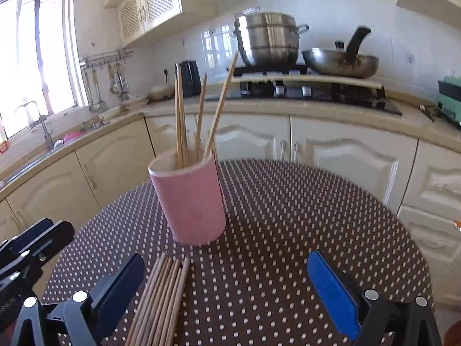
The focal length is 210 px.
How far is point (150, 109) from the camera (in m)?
1.01
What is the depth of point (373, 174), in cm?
50.2
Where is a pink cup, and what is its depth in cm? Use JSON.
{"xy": [188, 193], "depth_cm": 22.7}
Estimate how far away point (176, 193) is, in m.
0.23
